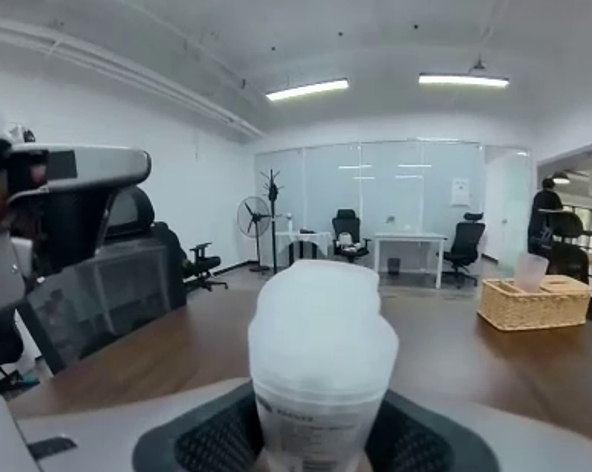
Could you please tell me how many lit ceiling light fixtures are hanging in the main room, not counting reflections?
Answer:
There are two lit light fixtures hanging from the ceiling in the main room.
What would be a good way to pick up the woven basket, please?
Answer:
It would be best to lift it gently by its sides and keep it level so that nothing in it tips out.
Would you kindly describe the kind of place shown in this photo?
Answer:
It looks like an office with white walls, desks, swivel chairs and a glass partition at the back.
Need the farther of the container at x=320, y=367 and the point at x=279, y=69 from the camera.
Answer:
The point at x=279, y=69.
